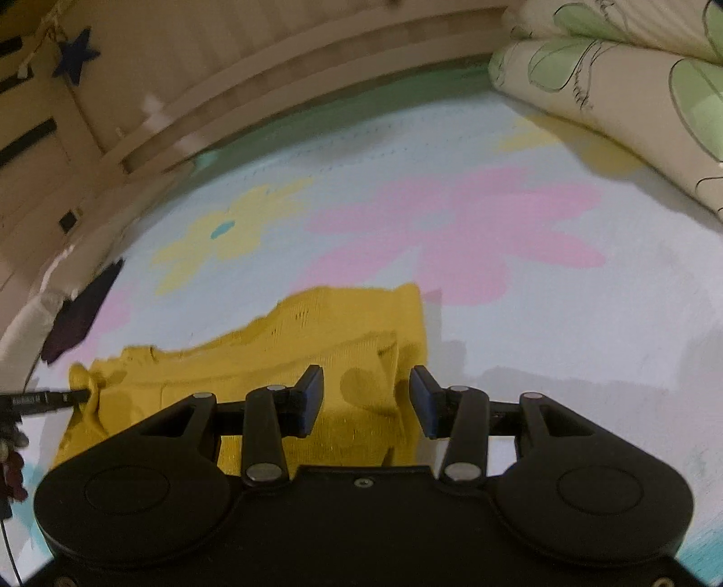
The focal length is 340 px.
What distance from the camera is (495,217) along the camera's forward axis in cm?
27.6

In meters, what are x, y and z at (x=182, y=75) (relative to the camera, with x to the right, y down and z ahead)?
(-0.595, -0.720, 0.786)

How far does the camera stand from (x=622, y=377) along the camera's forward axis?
142 millimetres

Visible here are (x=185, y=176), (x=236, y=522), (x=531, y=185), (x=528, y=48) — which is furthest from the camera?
(x=185, y=176)

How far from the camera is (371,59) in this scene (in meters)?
0.76

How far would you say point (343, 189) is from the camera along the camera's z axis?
422mm

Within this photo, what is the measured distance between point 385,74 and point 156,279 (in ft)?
2.56

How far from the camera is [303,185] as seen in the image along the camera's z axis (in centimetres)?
48.5

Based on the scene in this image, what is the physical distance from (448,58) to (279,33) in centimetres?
48.6

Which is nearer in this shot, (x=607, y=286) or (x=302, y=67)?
(x=607, y=286)

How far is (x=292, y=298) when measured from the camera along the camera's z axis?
10.47 inches

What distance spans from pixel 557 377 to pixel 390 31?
0.96m

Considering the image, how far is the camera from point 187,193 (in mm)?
768

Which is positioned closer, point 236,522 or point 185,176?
point 236,522

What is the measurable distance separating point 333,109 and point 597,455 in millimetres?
921

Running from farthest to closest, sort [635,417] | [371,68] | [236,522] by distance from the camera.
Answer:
1. [371,68]
2. [635,417]
3. [236,522]

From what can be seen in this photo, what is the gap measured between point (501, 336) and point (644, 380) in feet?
0.31

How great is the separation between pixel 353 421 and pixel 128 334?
39.3cm

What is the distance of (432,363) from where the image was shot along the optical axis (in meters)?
0.20

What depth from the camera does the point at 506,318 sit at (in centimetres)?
20.1

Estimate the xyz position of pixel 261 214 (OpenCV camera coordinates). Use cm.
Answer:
(-15.5, -12.4, 46.8)

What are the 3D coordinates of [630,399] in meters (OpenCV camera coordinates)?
(0.139, 0.053, 0.132)

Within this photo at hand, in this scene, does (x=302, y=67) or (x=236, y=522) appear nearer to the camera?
(x=236, y=522)
